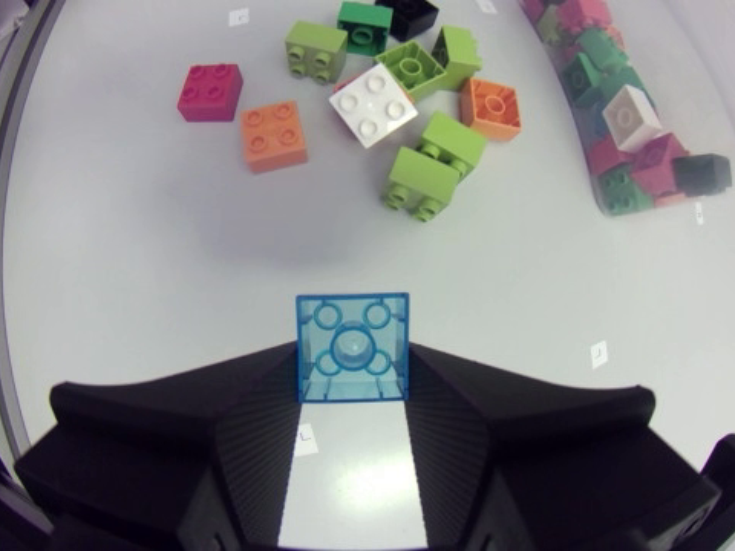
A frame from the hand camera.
I need the width of the blue brick at [352, 348]. [cm]
Somewhere near 3.4 centimetres.
i need the depth for the blue brick at [352, 348]
[cm]
10.3 centimetres or so.
